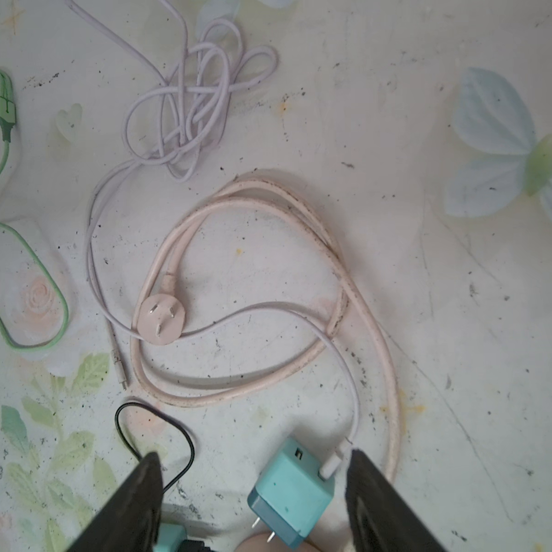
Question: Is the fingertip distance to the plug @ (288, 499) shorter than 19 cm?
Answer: yes

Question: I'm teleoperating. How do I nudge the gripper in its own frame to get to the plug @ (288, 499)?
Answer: right by 2.4 cm / down by 11.0 cm / forward by 5.8 cm

